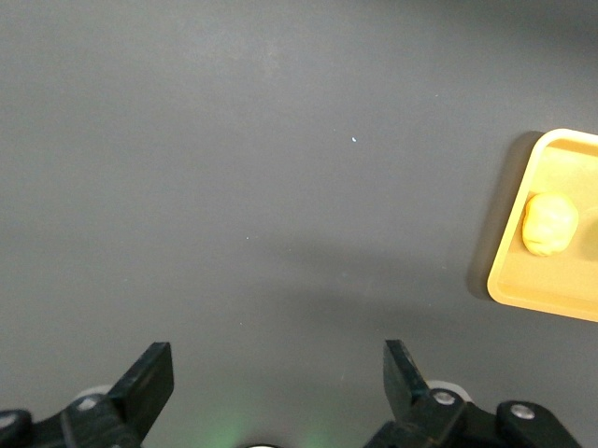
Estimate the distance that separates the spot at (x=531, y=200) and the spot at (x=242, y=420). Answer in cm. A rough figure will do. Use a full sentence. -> The 3D distance between the spot at (x=531, y=200) and the spot at (x=242, y=420) comes to 59cm.
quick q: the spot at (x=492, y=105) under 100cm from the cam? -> Yes.
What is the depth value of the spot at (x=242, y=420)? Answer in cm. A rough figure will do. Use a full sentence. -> Seen from the camera, the spot at (x=242, y=420) lies at a depth of 64cm.
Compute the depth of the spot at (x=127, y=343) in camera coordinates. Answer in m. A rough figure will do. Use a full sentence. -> The camera sees the spot at (x=127, y=343) at a depth of 0.60m.
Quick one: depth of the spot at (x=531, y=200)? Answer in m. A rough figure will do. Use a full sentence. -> Along the camera's viewing axis, the spot at (x=531, y=200) is 0.52m out.
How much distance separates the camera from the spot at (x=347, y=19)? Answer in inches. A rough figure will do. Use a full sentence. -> Measured from the camera, the spot at (x=347, y=19) is 19in away.
